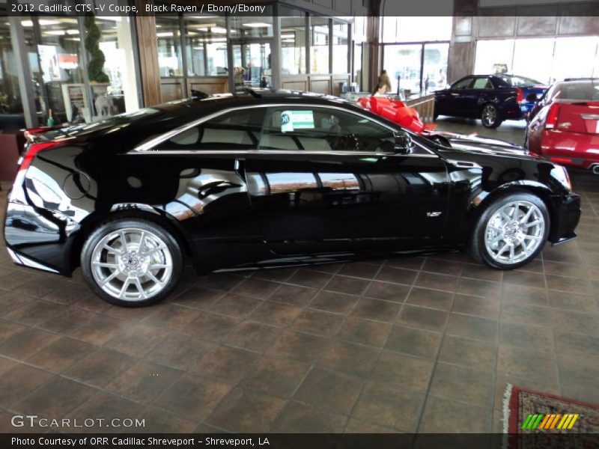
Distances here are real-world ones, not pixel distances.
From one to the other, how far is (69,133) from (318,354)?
2420 mm

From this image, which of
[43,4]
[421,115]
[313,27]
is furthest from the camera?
[313,27]

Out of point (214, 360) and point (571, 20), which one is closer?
point (214, 360)

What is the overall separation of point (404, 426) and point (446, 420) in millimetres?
217

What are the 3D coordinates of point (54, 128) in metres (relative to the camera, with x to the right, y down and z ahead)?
(-2.01, -0.79, 4.07)

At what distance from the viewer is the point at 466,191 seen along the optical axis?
3977 mm

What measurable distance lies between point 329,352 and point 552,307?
5.70ft

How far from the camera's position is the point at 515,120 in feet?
47.0

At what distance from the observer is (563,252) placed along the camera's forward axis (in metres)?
4.68

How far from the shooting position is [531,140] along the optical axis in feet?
24.1

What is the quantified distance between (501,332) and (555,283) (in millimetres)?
1065

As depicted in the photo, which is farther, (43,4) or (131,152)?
(43,4)

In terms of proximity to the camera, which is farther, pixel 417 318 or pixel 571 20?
pixel 571 20

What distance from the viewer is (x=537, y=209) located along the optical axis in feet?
13.6

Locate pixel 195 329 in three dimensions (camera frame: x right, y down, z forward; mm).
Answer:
(-691, 696, 3287)

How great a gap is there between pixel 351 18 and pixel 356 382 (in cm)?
1570

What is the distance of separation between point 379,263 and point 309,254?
2.78 ft

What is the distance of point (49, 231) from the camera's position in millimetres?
3379

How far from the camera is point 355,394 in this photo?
2619mm

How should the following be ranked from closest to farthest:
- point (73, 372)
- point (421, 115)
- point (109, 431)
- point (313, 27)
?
point (109, 431)
point (73, 372)
point (421, 115)
point (313, 27)

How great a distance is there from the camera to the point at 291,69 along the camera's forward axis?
13023 millimetres

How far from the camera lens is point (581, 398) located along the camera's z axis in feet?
8.46

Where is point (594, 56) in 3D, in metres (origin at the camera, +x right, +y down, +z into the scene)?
(12.09, -6.90, 20.39)
